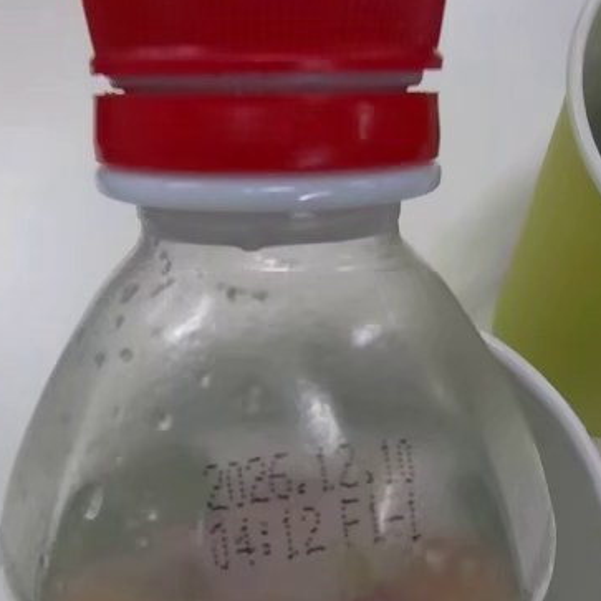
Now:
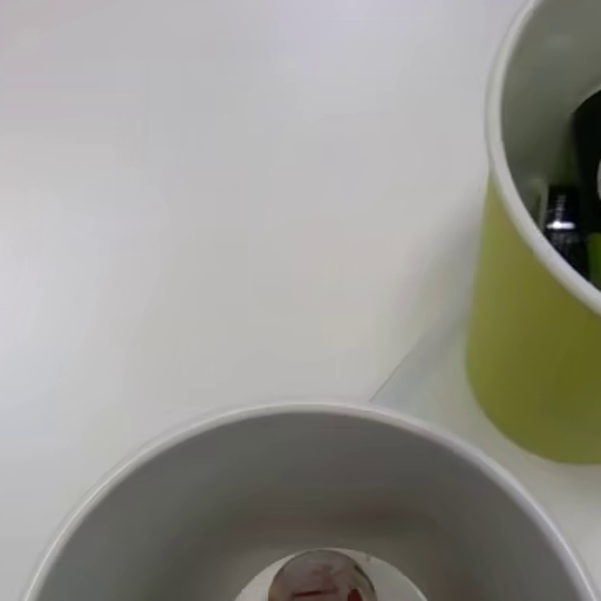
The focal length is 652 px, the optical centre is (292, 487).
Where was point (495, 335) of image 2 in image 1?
[540, 288]
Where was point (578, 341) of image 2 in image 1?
out of view
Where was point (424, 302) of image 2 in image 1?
[464, 264]
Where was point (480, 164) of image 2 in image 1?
[532, 139]
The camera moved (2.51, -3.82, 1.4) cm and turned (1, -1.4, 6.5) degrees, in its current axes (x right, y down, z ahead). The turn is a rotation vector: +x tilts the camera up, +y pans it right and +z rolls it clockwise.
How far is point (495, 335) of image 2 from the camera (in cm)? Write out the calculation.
Same point in image 1: (540, 288)
Lens distortion: small
Without the rotation = (540, 288) rotated by (-1, 1.4, -6.5) degrees = (533, 271)
Disparity in y = 271 - 335 = -64 px
Pixels from centre = 271 - 487 = -216 px
Depth = (focal length * move down - pixels from centre * move ahead) / disparity = (652 * (-3.82) - (-216) * 1.4) / (-64) = (-2490.64 - (-302.4)) / (-64) = -2188.24 / (-64) = 34.2 cm
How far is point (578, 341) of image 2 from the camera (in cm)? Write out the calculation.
Same point in image 1: out of view, so can't triangulate
Depth by eye: about 26.2 cm
